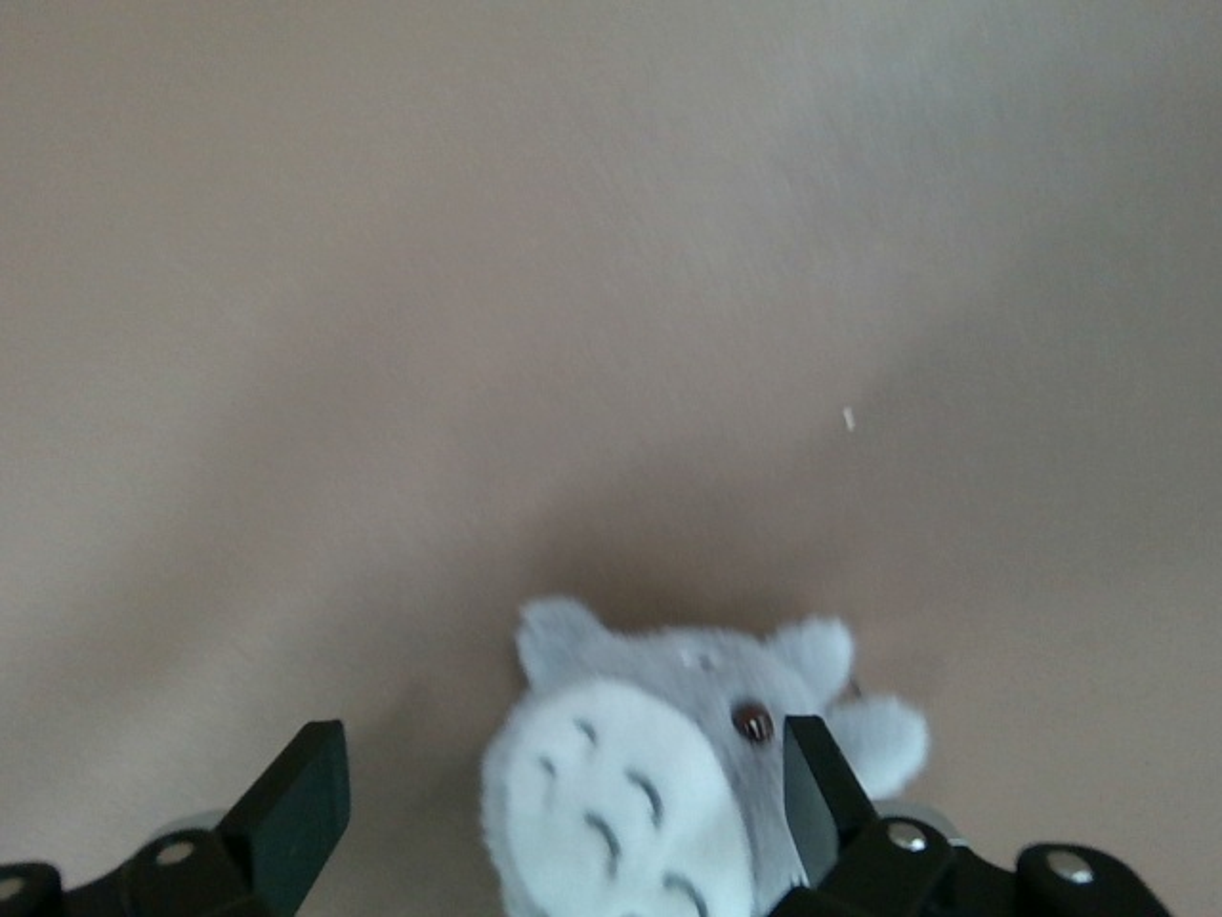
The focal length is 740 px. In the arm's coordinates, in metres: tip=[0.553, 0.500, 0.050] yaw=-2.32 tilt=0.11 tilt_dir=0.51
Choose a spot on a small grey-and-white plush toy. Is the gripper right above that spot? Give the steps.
Small grey-and-white plush toy: pixel (634, 803)
Spot straight below the gripper: (566, 730)
Offset right in the picture ≈ 0.016 m
Offset up in the picture ≈ -0.010 m
Picture right, in the arm's axes = (cos(yaw), sin(yaw)) = (cos(-2.32), sin(-2.32)) = (-0.681, -0.732)
Picture up, in the arm's axes = (-sin(yaw), cos(yaw)) = (0.732, -0.681)
Move = offset right * picture right + offset up * picture up = 0.016 * (-0.681, -0.732) + (-0.010) * (0.732, -0.681) = (-0.018, -0.005) m
Goal = tip + move = (0.553, 0.500) + (-0.018, -0.005) = (0.535, 0.495) m
Distance to move = sqrt((-0.018)^2 + (-0.005)^2) = 0.019 m
Lined up (within 0.02 m)? 0.019 < 0.02, so yes
